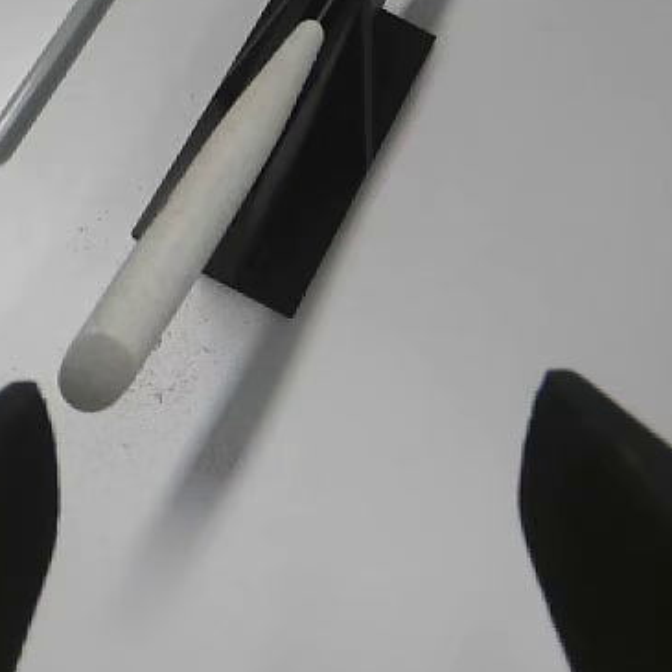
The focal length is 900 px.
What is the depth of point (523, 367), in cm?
39.1
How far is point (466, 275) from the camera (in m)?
0.399
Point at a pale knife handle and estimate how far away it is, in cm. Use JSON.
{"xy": [124, 328], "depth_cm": 22.5}
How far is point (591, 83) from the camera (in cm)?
43.2
